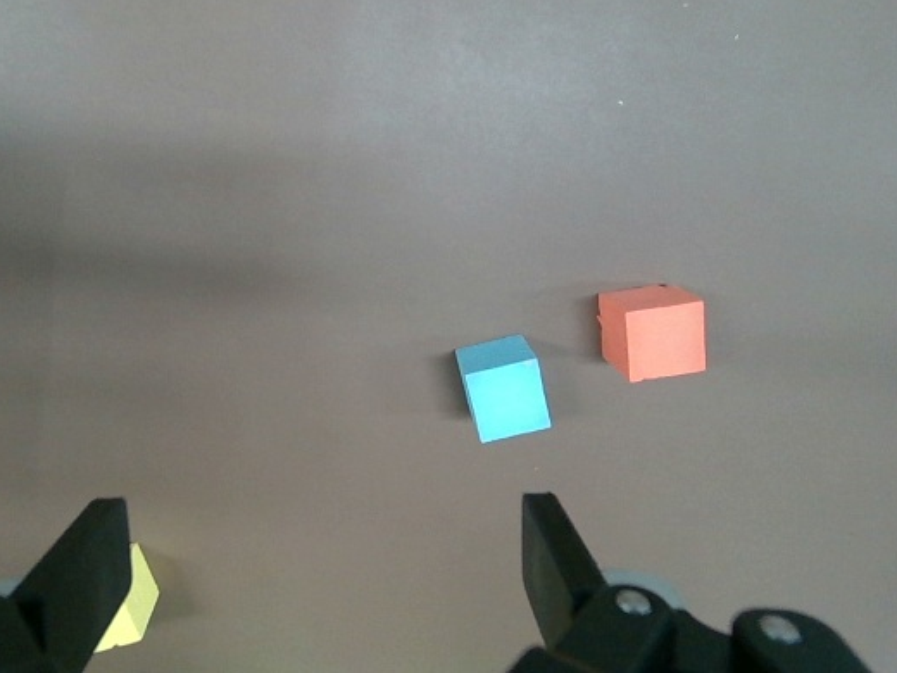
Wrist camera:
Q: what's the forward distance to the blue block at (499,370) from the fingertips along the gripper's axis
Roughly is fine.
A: 0.35 m.
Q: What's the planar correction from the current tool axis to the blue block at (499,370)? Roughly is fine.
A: Right by 0.11 m / down by 0.07 m.
